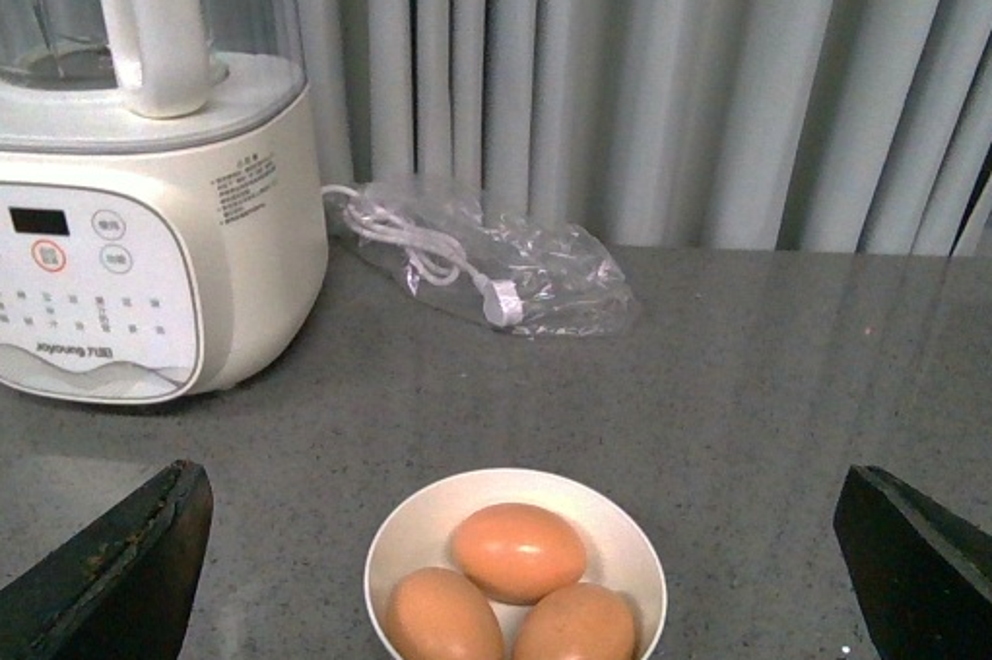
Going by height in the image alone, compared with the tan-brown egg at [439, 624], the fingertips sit higher.
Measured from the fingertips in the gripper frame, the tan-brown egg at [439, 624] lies 0.011 m left, 0.175 m down and 0.116 m forward.
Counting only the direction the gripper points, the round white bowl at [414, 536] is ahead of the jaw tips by 0.167 m.
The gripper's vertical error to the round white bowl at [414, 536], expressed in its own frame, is 0.183 m down.
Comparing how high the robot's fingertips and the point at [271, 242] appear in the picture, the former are lower.
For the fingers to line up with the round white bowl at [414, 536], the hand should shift 0.023 m left.
